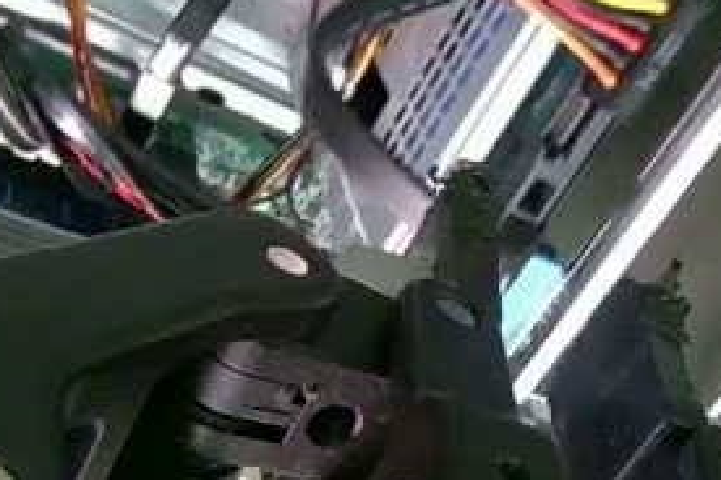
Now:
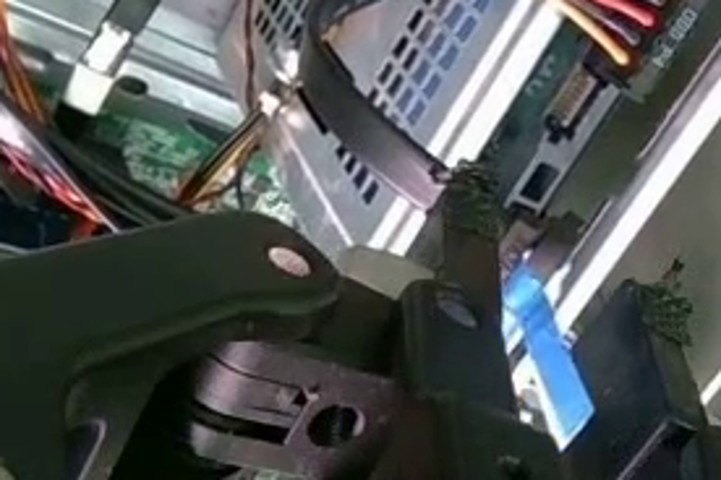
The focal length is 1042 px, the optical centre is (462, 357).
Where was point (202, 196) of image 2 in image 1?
[255, 200]
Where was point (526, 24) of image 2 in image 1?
[527, 46]
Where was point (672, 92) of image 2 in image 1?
[671, 115]
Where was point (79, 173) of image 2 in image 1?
[139, 173]
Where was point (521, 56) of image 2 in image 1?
[520, 75]
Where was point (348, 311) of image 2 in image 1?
on the gripper
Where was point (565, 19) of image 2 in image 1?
[559, 42]
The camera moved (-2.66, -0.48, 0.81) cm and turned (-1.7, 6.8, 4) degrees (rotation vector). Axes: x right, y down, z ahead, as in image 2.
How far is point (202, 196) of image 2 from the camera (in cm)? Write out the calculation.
Same point in image 1: (255, 200)
Lens distortion: small
With the camera's turn undone = (255, 200) rotated by (1.7, -6.8, -4) degrees = (109, 182)
Shift in x = 109 - 202 = -93 px
Pixels from centre = 109 - 462 = -353 px
Depth = (focal length * move right - pixels from centre * move ahead) / shift = (1042 * (-2.66) - (-353) * 0.81) / (-93) = (-2771.72 - (-285.93)) / (-93) = -2485.79 / (-93) = 26.7 cm
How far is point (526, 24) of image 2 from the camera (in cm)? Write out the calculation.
Same point in image 1: (527, 46)
Lens distortion: small
With the camera's turn undone = (527, 46) rotated by (1.7, -6.8, -4) degrees = (380, 12)
Shift in x = 380 - 526 = -146 px
Pixels from centre = 380 - 462 = -82 px
Depth = (focal length * move right - pixels from centre * move ahead) / shift = (1042 * (-2.66) - (-82) * 0.81) / (-146) = (-2771.72 - (-66.42)) / (-146) = -2705.3 / (-146) = 18.5 cm
